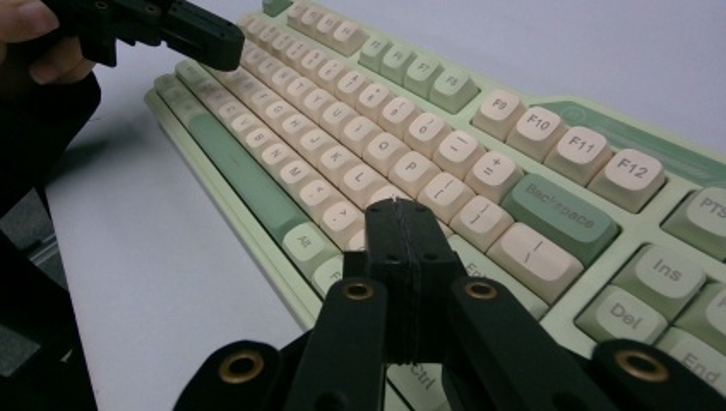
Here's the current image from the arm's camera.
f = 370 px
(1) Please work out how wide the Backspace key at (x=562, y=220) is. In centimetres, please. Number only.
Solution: 1.8
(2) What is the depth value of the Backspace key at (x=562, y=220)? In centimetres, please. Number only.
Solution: 13.0
